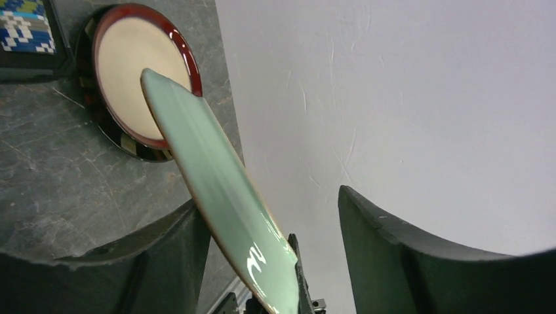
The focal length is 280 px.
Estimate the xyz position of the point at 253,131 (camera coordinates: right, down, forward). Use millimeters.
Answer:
(-75, -69, 729)

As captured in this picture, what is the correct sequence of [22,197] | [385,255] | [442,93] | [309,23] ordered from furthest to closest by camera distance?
[309,23]
[442,93]
[22,197]
[385,255]

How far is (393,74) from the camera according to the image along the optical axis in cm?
59.7

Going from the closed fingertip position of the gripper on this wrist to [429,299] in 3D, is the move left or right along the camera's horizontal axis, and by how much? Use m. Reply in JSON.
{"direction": "right", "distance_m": 0.033}

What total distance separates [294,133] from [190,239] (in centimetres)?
60.4

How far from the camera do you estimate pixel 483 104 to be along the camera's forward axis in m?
0.556

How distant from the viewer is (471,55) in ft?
1.782

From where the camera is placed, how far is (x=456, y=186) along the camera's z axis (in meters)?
0.608

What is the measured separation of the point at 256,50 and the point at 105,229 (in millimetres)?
504

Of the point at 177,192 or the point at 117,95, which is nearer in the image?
the point at 117,95

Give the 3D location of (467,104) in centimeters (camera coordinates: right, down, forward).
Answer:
(37.2, -10.7, 56.5)

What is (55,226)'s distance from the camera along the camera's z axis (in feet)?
0.998

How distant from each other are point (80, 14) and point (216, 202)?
1.236ft

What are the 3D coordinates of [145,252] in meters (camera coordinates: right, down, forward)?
(-0.034, 0.023, 0.069)

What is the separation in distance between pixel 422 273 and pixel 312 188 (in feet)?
2.159

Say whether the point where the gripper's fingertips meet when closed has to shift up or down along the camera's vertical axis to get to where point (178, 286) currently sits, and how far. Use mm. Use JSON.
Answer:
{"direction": "down", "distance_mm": 23}

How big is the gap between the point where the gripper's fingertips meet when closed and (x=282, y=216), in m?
0.627

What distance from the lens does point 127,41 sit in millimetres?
374

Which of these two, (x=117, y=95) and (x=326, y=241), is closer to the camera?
(x=117, y=95)

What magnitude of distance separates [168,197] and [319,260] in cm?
46.2

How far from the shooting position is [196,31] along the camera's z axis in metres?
0.566

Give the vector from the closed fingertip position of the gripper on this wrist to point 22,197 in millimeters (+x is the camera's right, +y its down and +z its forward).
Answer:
(-257, 21, 130)

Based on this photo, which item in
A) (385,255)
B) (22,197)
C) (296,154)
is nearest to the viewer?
(385,255)

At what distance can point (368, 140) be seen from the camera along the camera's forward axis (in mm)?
645

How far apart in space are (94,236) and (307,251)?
1.763 feet

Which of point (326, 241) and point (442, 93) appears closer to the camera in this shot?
point (442, 93)

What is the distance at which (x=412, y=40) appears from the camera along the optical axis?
1.873 feet
